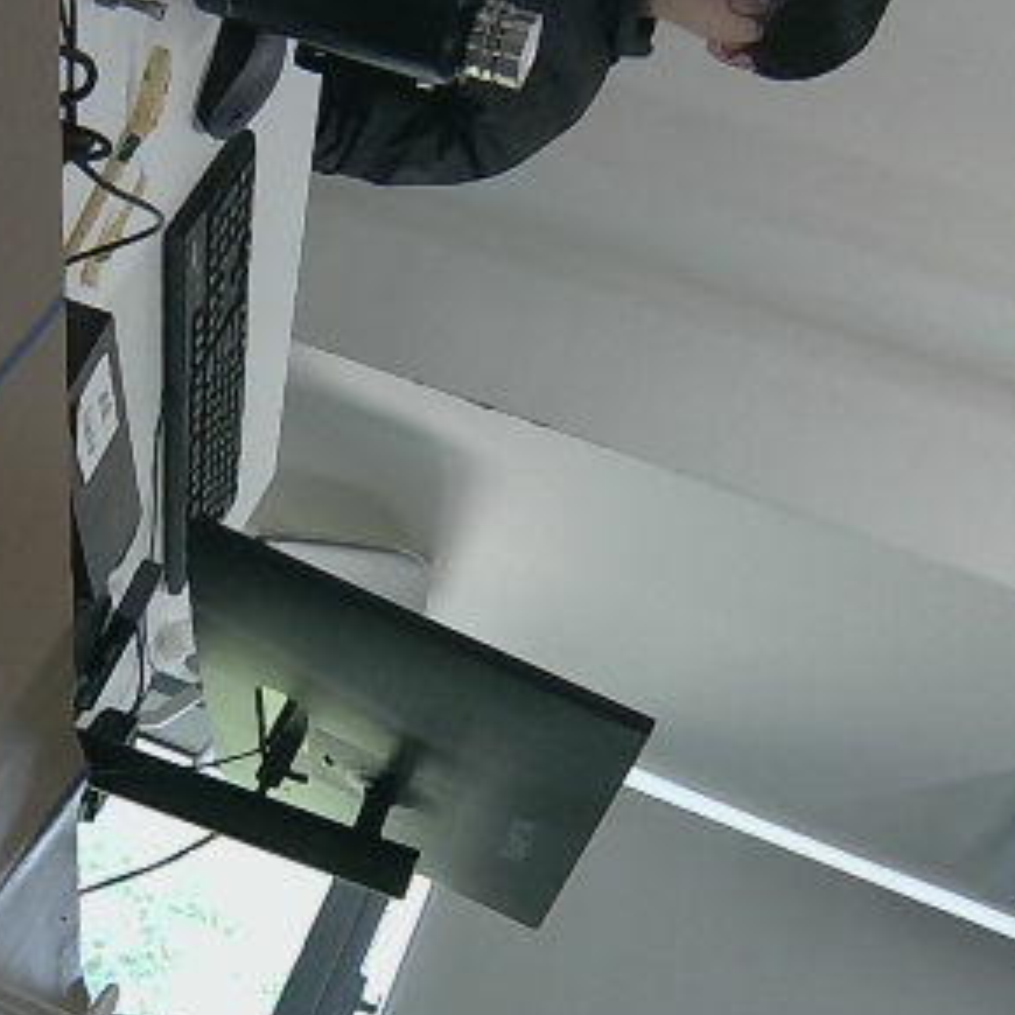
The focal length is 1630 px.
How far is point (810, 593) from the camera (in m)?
2.409
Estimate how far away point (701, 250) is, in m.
2.476
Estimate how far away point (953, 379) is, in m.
2.446
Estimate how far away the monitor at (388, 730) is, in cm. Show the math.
Actual size ≈ 31.0 cm
Edge pixels: (198, 644), (596, 825)
Apparent size = √((596 - 198)² + (825 - 644)²) = 437 px
Depth = focal length · actual size / apparent size = 1630 · 31.0 / 437 = 115.6 cm
